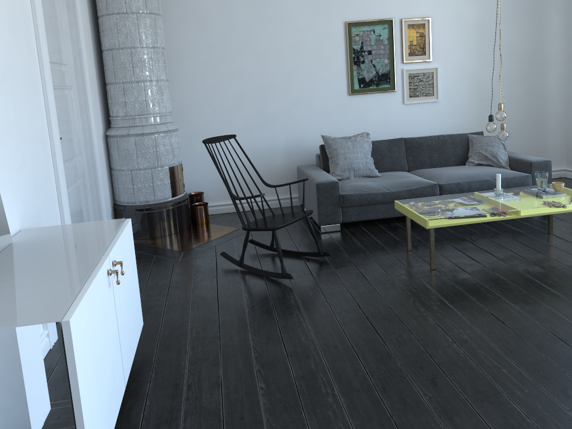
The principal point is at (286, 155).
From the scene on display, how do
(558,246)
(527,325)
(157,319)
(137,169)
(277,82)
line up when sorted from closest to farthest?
1. (527,325)
2. (157,319)
3. (558,246)
4. (137,169)
5. (277,82)

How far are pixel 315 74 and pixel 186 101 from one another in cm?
146

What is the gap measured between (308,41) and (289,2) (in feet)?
1.52

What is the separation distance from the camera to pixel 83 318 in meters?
1.63

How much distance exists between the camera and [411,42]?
18.5 ft

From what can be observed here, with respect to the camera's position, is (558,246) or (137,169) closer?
(558,246)

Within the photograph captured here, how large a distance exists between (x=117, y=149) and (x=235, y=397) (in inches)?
120

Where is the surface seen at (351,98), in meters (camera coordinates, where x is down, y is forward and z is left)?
(-0.65, 5.61, -0.75)

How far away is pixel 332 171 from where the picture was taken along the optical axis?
196 inches

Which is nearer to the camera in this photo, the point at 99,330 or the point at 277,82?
the point at 99,330

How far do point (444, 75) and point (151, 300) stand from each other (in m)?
4.13

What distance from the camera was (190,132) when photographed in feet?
17.7

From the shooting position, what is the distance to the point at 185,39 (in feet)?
17.2

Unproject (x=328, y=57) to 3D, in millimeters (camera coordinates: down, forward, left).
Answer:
(-1097, 5505, -472)

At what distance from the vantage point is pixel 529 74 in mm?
5905

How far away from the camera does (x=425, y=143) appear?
17.7ft

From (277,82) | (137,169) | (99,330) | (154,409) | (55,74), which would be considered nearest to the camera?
(99,330)

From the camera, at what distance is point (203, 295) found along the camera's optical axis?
3363 millimetres

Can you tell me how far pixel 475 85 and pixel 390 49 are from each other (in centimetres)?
114

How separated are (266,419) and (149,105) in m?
3.30

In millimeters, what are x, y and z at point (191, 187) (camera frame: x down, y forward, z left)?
(350, 5460, 1045)

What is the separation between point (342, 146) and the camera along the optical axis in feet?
16.5
